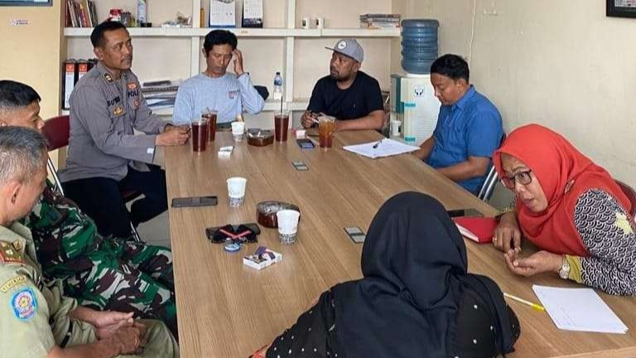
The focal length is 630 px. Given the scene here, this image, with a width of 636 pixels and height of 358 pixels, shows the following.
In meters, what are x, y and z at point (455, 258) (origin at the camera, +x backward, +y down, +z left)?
(-1.17, 0.15, -0.25)

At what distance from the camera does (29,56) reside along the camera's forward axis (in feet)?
13.9

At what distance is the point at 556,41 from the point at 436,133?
0.80 metres

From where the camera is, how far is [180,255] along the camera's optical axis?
69.0 inches

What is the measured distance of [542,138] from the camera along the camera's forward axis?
68.8 inches

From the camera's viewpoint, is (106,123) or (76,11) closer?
(106,123)

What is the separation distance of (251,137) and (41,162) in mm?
1613

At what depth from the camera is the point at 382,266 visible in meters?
1.15

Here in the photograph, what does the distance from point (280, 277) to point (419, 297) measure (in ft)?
1.91

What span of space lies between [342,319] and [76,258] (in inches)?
47.3

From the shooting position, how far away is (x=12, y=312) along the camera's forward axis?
130 cm

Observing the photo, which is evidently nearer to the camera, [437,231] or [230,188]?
[437,231]

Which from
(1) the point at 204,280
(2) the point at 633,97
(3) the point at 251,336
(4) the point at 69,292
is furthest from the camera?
(2) the point at 633,97

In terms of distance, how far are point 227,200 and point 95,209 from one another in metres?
1.05

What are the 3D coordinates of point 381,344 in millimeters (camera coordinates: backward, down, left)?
(-1128, 294, -113)

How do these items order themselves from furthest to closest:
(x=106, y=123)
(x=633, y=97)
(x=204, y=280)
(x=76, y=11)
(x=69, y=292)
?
(x=76, y=11) > (x=106, y=123) > (x=633, y=97) > (x=69, y=292) > (x=204, y=280)

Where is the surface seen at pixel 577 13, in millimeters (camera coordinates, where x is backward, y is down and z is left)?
(-2803, -731, -1148)

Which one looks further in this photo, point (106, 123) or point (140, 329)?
point (106, 123)

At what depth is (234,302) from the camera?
1.50 metres

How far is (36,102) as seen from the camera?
2.16 meters

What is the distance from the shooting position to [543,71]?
3.09 m

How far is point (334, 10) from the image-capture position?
504cm

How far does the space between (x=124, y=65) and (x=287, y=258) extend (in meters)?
1.88
